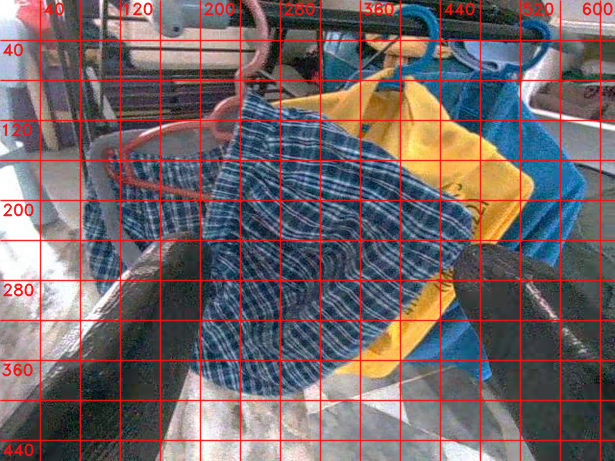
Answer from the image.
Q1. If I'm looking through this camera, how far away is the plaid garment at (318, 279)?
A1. The depth is 0.375 m.

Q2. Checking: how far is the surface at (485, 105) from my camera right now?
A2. Depth: 0.524 m.

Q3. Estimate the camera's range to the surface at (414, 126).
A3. The depth is 0.399 m.

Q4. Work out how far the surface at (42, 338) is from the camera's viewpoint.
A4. Roughly 0.942 m from the viewpoint.

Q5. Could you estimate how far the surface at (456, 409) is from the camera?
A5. I'd say 0.937 m.

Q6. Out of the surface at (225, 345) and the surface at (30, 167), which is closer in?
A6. The surface at (225, 345) is the nearer one.

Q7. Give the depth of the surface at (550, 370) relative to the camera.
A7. It's 0.066 m away.

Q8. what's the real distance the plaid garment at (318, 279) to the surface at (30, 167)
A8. Around 1.179 m, point to point.

